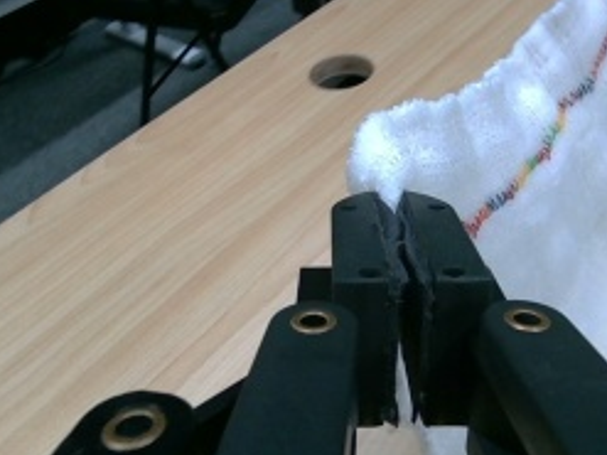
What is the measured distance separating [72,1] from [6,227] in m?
1.91

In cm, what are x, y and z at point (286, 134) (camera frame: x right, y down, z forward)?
(-1.1, -6.3, 36.7)

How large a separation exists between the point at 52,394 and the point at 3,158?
157.1cm

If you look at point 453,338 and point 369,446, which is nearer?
point 453,338

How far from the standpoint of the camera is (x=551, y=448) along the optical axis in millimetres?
53

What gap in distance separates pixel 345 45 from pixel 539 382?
412 mm

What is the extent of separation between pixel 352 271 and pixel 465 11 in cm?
43.0

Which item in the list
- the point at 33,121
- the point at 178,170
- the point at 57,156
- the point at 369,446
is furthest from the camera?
the point at 33,121

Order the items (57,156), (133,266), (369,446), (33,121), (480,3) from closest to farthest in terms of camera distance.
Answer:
1. (369,446)
2. (133,266)
3. (480,3)
4. (57,156)
5. (33,121)

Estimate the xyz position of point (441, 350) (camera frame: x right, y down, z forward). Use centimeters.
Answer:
(2.1, 1.9, 8.0)

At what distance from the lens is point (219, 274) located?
11.46 inches

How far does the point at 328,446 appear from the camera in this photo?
0.177 feet

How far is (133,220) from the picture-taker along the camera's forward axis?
1.095 feet

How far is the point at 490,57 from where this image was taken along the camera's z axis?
0.39 metres

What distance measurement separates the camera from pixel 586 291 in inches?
7.75

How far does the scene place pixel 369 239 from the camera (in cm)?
9.3

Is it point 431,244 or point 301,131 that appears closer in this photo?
point 431,244

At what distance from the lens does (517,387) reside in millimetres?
62

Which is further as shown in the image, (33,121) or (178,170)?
(33,121)

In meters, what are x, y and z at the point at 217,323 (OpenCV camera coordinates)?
(-0.042, 0.048, 0.269)

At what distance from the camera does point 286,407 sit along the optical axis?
60 millimetres

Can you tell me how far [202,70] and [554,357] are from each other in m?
1.79

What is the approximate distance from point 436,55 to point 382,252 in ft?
1.17
